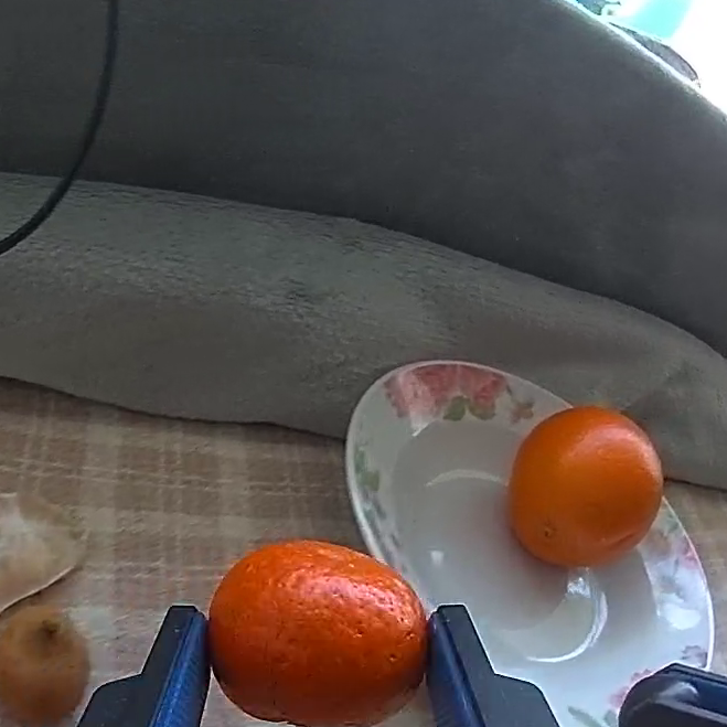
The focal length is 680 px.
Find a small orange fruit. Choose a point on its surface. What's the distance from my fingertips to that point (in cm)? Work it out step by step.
Where the fingertips would meet: at (317, 627), depth ≈ 13.1 cm
Small orange fruit: at (316, 629), depth ≈ 10.6 cm
Ahead = object depth - fingertip depth = 10.6 - 13.1 = -2.5 cm
Right of the fingertips ≈ 0.0 cm
Down from the fingertips ≈ -0.6 cm
Total distance = sqrt(ahead^2 + right^2 + down^2) = sqrt((-2.5)^2 + 0.0^2 + (-0.6)^2) = 2.6 cm
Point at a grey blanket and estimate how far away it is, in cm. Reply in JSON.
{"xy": [321, 51], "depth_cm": 21.2}
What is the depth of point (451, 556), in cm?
25.5
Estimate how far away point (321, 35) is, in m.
0.21
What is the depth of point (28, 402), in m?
0.23
